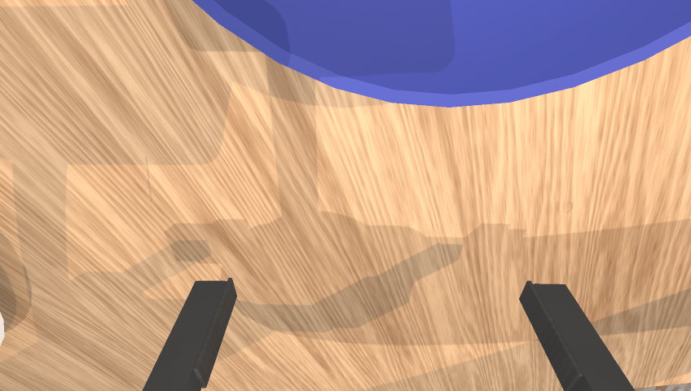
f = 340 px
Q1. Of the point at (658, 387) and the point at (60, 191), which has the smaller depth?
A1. the point at (60, 191)

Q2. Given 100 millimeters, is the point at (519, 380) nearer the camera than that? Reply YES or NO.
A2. NO

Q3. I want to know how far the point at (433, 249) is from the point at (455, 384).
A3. 144 millimeters

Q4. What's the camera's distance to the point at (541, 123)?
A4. 120 millimeters

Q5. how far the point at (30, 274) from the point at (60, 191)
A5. 74 millimeters

